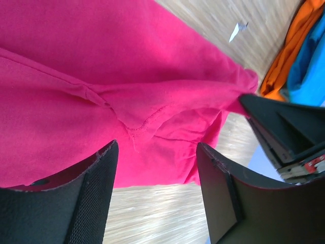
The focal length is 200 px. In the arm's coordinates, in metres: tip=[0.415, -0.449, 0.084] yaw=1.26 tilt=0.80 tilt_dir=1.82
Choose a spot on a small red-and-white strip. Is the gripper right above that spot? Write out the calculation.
Small red-and-white strip: pixel (312, 165)
Where the gripper would land: (128, 127)
Error right in the image ~ 0.089 m
Error up in the image ~ -0.016 m
Image right, in the arm's axes = (cos(yaw), sin(yaw)) = (cos(1.26), sin(1.26)) = (0.306, 0.952)
Image up, in the arm's axes = (-sin(yaw), cos(yaw)) = (-0.952, 0.306)
Move = error right * image right + error up * image up = 0.089 * (0.306, 0.952) + (-0.016) * (-0.952, 0.306) = (0.042, 0.080) m
New position = tip + move = (0.415, -0.449) + (0.042, 0.080) = (0.457, -0.369) m
Length of the move = sqrt(0.042**2 + 0.080**2) = 0.090 m
Lined up (within 0.02 m)? 0.090 >= 0.02, so no
